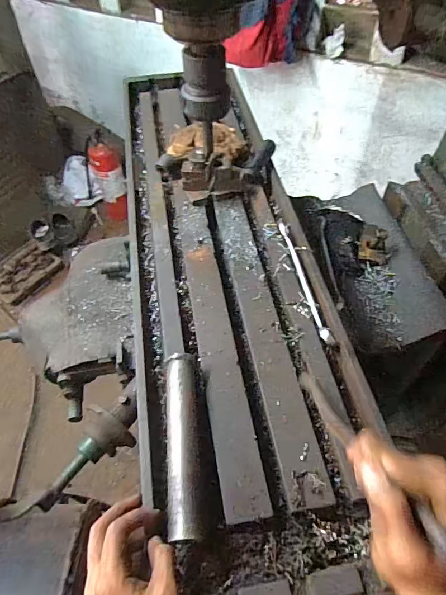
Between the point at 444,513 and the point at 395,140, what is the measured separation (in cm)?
159.0

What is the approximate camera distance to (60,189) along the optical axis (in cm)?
221.0

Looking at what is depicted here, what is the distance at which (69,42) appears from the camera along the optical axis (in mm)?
2042

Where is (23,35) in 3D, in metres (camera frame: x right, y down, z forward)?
(-0.995, -1.304, 2.032)

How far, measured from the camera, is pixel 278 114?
1.736 metres

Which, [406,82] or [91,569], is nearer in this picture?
[91,569]

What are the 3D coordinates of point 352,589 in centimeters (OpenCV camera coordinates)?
(11.6, 26.1, 36.5)

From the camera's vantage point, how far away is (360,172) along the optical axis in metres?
1.738

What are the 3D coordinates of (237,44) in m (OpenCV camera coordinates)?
(0.050, -0.890, 1.435)

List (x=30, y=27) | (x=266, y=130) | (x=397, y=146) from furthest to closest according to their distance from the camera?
(x=30, y=27) → (x=266, y=130) → (x=397, y=146)

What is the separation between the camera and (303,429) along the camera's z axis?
446 millimetres

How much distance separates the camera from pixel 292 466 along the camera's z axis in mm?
420

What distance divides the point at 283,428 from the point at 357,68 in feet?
4.861

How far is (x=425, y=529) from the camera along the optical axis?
266mm

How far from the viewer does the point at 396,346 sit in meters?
0.701

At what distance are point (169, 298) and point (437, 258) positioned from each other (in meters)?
0.498

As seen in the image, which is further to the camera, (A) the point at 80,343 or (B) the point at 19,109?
(B) the point at 19,109

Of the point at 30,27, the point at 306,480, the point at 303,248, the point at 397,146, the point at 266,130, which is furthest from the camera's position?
the point at 30,27

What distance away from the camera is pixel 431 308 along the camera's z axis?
713mm

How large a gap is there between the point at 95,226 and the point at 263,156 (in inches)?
65.20

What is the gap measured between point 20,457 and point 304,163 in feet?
5.417

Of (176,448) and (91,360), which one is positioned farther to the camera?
(91,360)

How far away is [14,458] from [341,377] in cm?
139.9
